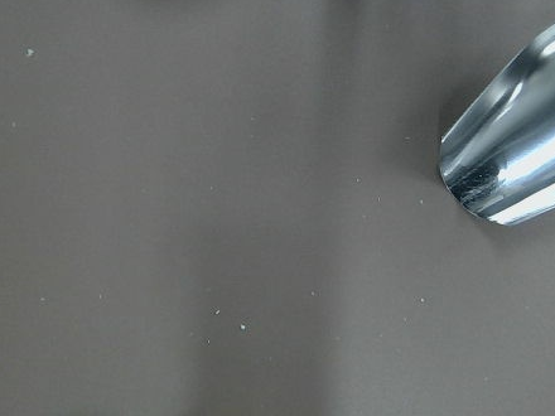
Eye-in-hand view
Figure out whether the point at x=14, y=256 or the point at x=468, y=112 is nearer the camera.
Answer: point at x=468, y=112
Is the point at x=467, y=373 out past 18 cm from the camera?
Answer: Yes
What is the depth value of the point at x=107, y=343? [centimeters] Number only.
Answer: 40.9
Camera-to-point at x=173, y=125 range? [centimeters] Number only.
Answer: 40.6
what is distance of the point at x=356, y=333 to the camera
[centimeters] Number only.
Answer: 38.3
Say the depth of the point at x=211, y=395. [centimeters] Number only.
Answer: 39.7
